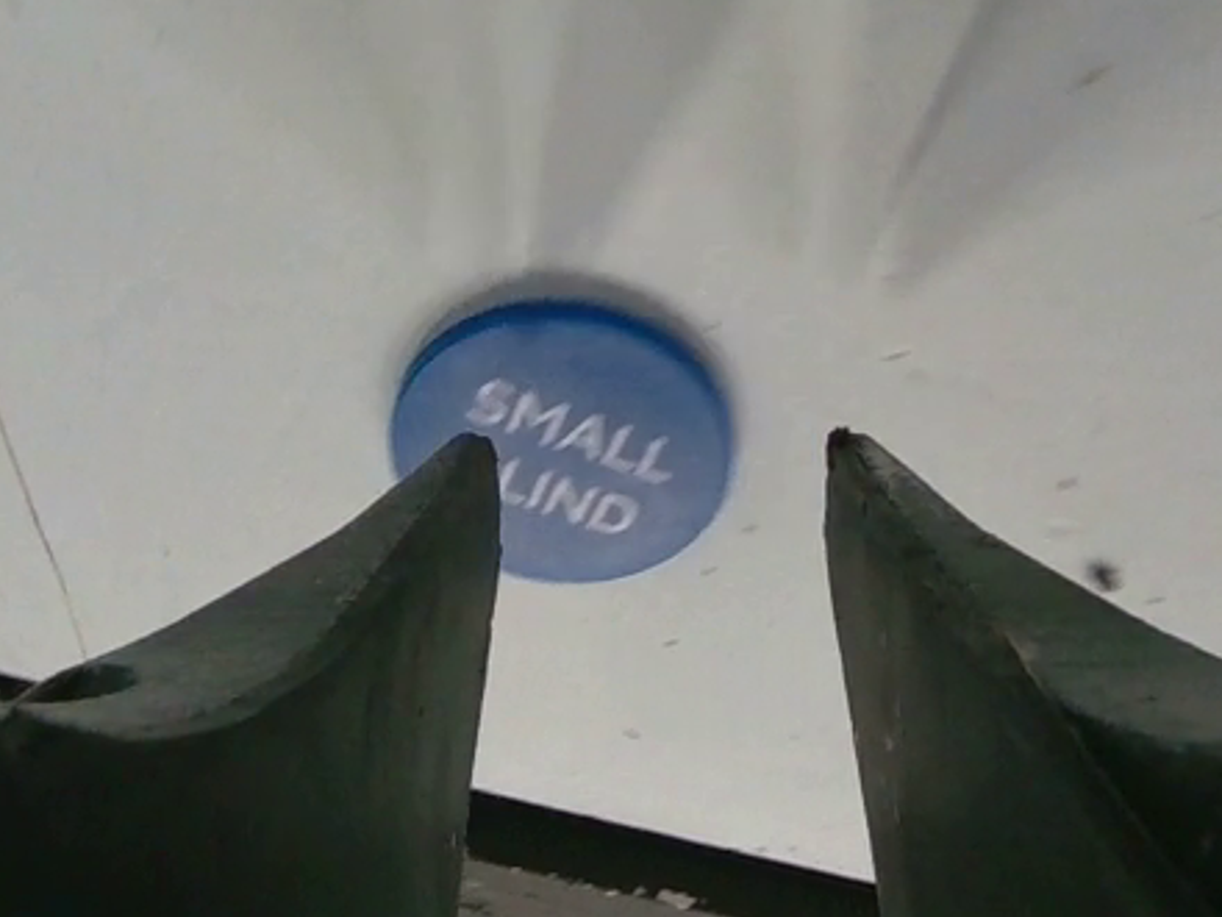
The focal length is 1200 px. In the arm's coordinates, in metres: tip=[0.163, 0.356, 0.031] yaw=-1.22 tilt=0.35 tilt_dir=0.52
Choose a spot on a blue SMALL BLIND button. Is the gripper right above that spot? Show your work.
Blue SMALL BLIND button: pixel (554, 373)
Going straight down, the gripper lands at: (668, 383)
Offset right in the image ≈ -0.015 m
Offset up in the image ≈ 0.001 m
Image right, in the arm's axes = (cos(yaw), sin(yaw)) = (cos(-1.22), sin(-1.22)) = (0.344, -0.939)
Image up, in the arm's axes = (-sin(yaw), cos(yaw)) = (0.939, 0.344)
Move = offset right × image right + offset up × image up = -0.015 × (0.344, -0.939) + 0.001 × (0.939, 0.344) = (-0.004, 0.014) m
Goal = tip + move = (0.163, 0.356) + (-0.004, 0.014) = (0.159, 0.370) m
Length of the move = √((-0.004)² + 0.014²) = 0.015 m
Lined up (within 0.02 m)? 0.015 < 0.02, so yes
